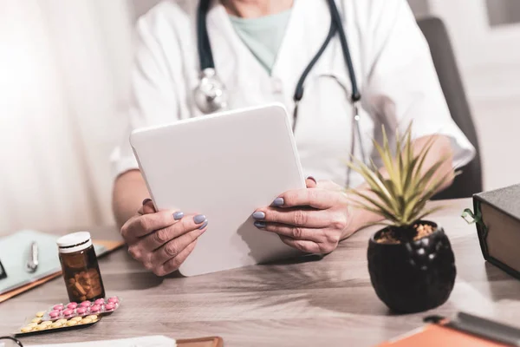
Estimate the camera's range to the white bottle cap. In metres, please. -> 1.35 m
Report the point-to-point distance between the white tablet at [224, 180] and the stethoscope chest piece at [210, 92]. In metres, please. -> 0.42 m
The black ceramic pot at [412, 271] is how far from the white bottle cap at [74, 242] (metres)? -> 0.45 m
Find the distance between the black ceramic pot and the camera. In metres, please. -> 1.15 m
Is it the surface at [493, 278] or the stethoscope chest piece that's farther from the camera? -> The stethoscope chest piece
